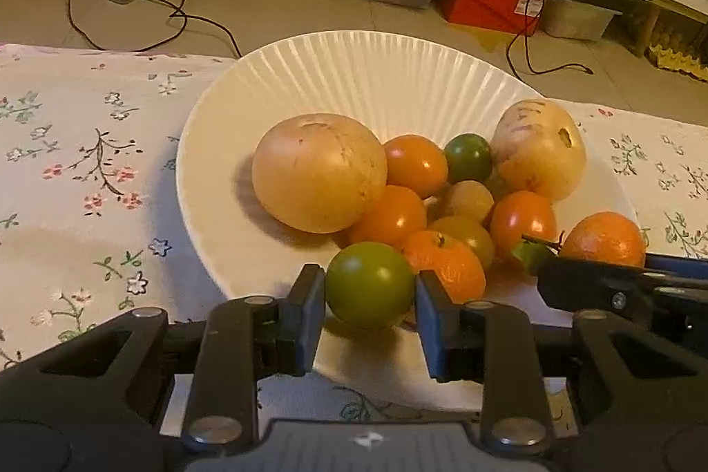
Toward the big tan round fruit located at 320,167, does the white ribbed plate located at 397,83 need to move up or down in the image? -> down
Does the big tan round fruit located at 320,167 measure wider than 8 cm? (yes/no) -> no
To get the white ribbed plate located at 397,83 over to the big tan round fruit located at 320,167, would it have to move closer to the camera or farther from the camera? -> closer
